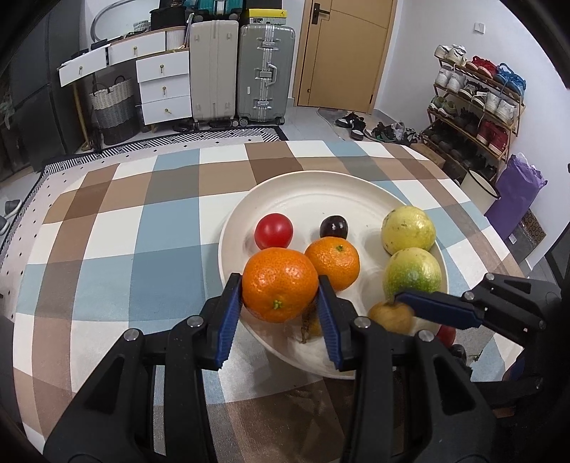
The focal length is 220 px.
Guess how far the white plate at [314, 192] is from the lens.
22.9 cm from the camera.

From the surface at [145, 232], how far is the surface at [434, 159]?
approx 155.7 cm

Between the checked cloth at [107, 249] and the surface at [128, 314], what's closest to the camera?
The surface at [128, 314].

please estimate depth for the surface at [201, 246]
I'd say 18.4 cm.

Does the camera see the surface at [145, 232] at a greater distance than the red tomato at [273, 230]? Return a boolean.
true

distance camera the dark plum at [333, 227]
It's 17.7 cm away.

